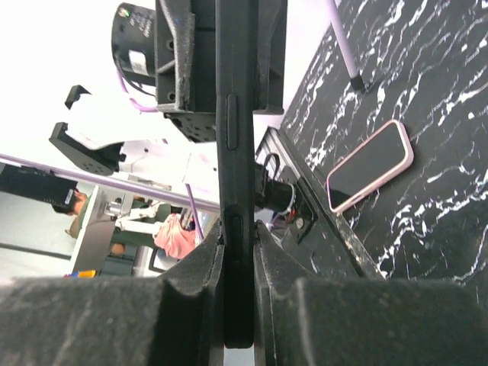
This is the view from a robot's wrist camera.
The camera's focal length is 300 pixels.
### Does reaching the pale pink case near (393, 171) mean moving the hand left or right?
right

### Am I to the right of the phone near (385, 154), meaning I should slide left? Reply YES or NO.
NO

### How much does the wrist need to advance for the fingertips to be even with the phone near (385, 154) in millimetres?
approx. 207 mm

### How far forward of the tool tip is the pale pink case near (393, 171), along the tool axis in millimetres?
approx. 173 mm

